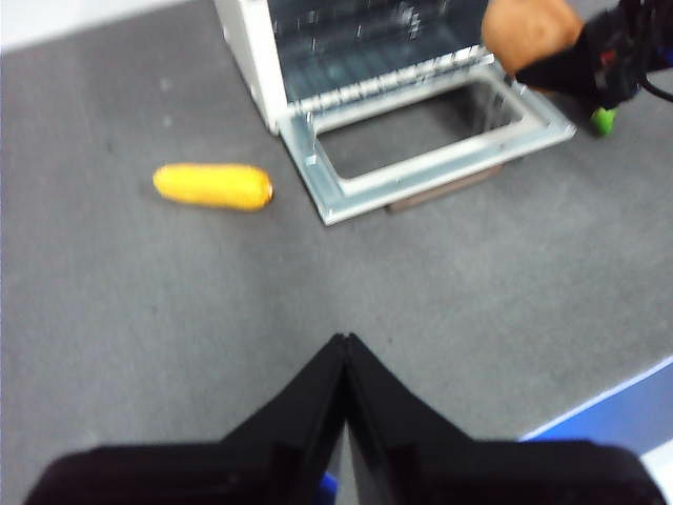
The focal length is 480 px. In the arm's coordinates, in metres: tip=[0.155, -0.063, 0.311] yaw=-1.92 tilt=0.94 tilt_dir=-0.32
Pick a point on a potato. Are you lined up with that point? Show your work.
Potato: at (528, 29)
Spot straight below the gripper: below the image
Gap right in the image ≈ 0.149 m
Gap up in the image ≈ 0.332 m
Image right, in the arm's axes = (cos(yaw), sin(yaw)) = (cos(-1.92), sin(-1.92)) = (-0.342, -0.940)
Image up, in the arm's axes = (-sin(yaw), cos(yaw)) = (0.940, -0.342)
Move = gap right · image right + gap up · image up = 0.149 · (-0.342, -0.940) + 0.332 · (0.940, -0.342) = (0.261, -0.254) m
Goal = tip + move = (0.155, -0.063) + (0.261, -0.254) = (0.416, -0.317) m
Distance to move = √(0.261² + (-0.254)²) = 0.364 m
Lined up (within 0.02 m)? 0.364 ≥ 0.02, so no
